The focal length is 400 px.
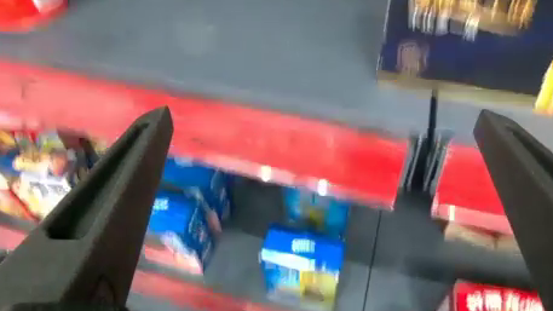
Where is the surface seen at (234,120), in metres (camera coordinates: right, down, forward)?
(-0.026, -0.022, 0.247)

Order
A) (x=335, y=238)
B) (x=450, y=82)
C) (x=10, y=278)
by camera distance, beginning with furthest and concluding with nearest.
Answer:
(x=335, y=238) > (x=450, y=82) > (x=10, y=278)

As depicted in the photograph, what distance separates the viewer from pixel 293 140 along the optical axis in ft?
0.792

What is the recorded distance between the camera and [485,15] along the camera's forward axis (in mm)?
190

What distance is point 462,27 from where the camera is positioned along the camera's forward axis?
19.9 centimetres

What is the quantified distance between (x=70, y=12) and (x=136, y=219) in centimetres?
28.3

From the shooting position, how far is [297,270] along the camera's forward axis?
0.478m

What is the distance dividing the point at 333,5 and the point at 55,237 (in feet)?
0.872

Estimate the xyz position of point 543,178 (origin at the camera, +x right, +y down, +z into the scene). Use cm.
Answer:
(6.3, 0.5, 8.9)

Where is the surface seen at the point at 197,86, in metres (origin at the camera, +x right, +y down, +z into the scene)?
(-0.050, -0.044, 0.252)

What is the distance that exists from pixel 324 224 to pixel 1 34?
0.409 metres

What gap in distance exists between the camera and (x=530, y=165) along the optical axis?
94 millimetres

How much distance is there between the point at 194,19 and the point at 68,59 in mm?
91

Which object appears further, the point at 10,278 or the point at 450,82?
the point at 450,82

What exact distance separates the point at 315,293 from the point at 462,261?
0.233 m

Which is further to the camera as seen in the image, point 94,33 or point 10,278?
point 94,33

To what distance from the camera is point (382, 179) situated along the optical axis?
23.4 centimetres

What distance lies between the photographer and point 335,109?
0.231 m

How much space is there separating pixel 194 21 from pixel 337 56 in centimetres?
11.3

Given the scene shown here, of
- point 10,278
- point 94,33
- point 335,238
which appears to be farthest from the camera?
point 335,238

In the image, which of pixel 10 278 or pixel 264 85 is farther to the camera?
pixel 264 85

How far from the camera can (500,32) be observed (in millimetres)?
194

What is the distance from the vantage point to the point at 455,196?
22.9cm
